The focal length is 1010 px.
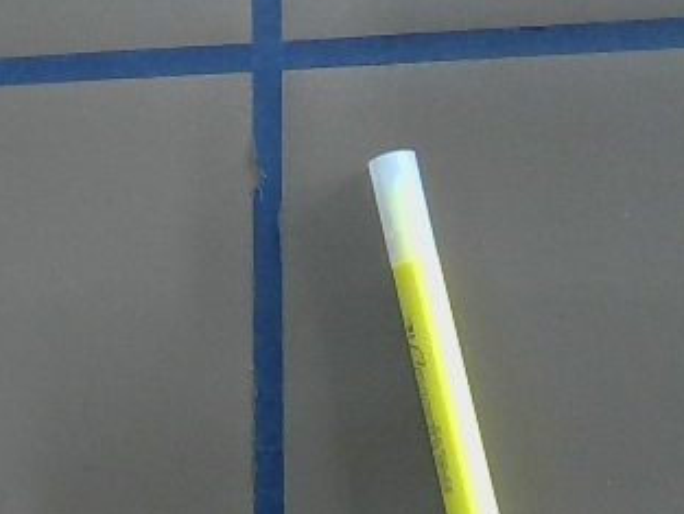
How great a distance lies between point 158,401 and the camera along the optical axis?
33.7 cm

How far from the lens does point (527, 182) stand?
1.097 feet

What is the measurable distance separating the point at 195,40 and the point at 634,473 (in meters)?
0.204

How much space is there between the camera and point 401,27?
13.52 inches

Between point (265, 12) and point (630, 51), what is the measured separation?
4.79 inches

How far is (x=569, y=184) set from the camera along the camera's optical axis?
1.093ft

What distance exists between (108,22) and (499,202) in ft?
0.490

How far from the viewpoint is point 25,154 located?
0.350 metres

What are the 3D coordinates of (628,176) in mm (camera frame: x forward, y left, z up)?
(332, -92, 26)

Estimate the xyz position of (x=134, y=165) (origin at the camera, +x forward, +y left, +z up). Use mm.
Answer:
(347, 72, 32)

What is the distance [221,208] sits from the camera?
34.2 cm

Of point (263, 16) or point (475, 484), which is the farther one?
point (263, 16)

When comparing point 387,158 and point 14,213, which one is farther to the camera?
point 14,213

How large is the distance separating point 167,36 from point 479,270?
0.441ft

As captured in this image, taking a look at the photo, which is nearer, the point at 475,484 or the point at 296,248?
the point at 475,484

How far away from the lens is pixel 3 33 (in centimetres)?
35.6

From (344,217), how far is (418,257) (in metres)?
0.032

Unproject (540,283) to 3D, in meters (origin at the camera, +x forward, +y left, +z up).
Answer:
(0.331, -0.064, -0.009)

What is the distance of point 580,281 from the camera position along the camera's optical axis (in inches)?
12.98

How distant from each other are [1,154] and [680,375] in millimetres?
240

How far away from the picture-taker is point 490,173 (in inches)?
13.21
